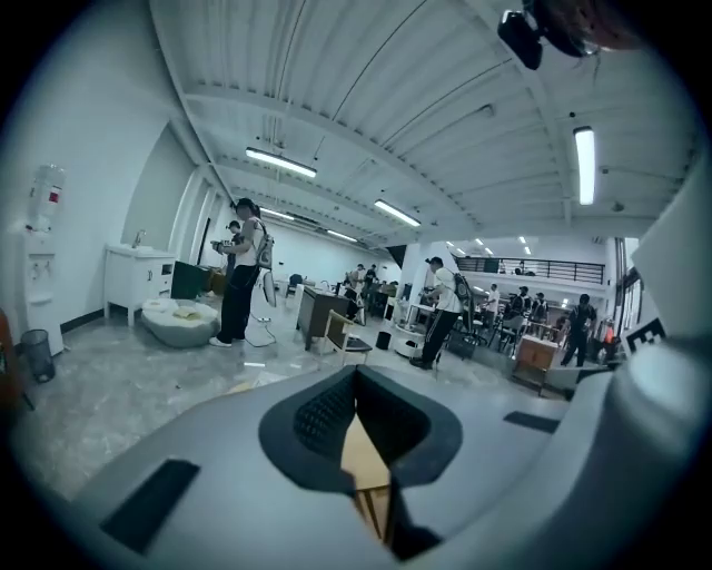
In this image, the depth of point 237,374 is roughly 3.8 ft.
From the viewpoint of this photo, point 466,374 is 7.0 ft away.
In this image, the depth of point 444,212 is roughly 10.3 ft.
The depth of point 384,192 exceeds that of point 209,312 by 4.8 ft.
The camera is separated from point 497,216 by 8.4 ft.
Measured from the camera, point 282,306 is 12.9 ft away.
